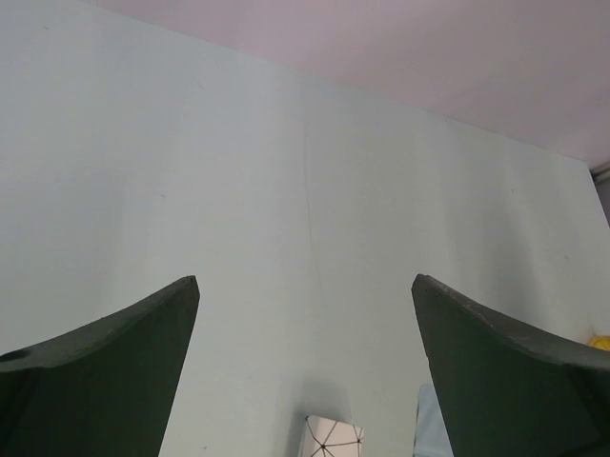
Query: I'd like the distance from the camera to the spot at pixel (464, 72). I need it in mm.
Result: 566 mm
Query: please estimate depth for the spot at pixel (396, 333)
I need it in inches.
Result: 18.0 in
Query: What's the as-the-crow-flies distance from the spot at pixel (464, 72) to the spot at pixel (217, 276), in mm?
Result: 478 mm
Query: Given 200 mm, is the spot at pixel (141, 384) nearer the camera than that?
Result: Yep
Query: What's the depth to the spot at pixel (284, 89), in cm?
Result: 52.2 cm
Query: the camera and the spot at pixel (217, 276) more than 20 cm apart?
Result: Yep
